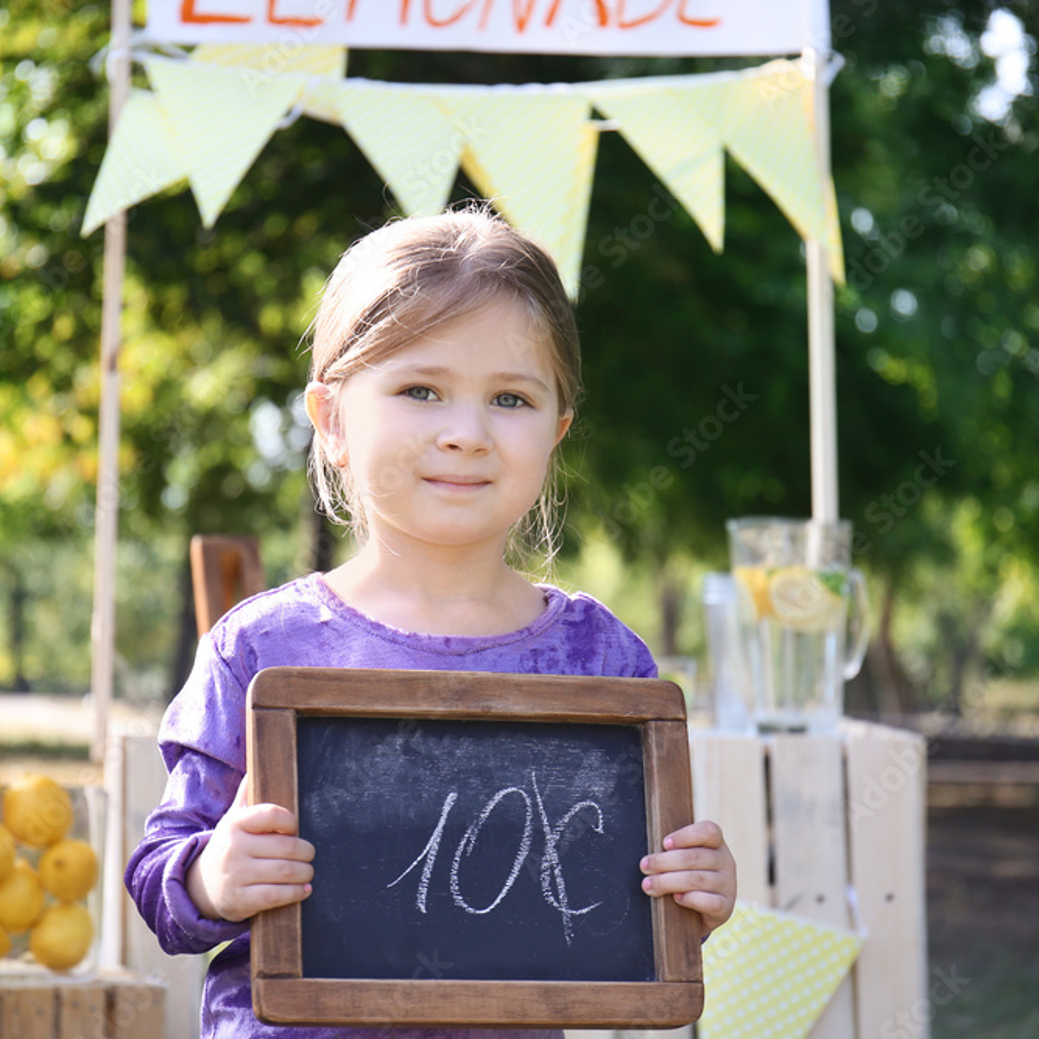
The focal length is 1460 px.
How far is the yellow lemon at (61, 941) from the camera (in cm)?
252.3
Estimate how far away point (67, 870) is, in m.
2.535
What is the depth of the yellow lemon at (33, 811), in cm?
252.0
